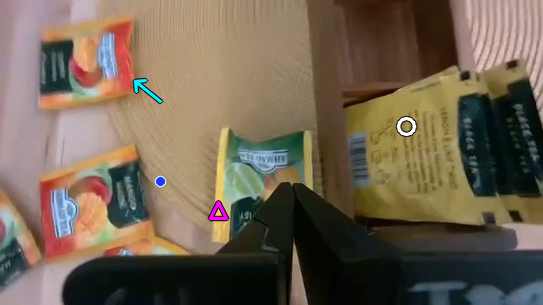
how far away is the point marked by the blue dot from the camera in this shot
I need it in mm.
About 192 mm.
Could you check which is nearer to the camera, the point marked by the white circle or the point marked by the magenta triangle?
The point marked by the white circle.
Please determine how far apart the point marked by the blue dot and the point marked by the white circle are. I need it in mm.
About 158 mm.
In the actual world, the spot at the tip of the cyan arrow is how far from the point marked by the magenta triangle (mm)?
About 113 mm.
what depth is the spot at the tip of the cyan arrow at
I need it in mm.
About 201 mm.
